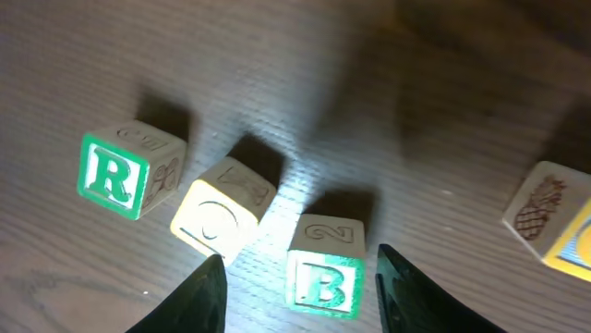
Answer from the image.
If the green-faced cube seen at (132, 157) were pushed a little toward the right edge of the frame, would it get farther from the centre? no
If someone meant to list the yellow-faced cube seen at (547, 217) and the green-faced cube seen at (132, 157) from right to left but mistakenly went left to right, which would they name first, the yellow-faced cube seen at (547, 217) or the green-faced cube seen at (132, 157)? the green-faced cube
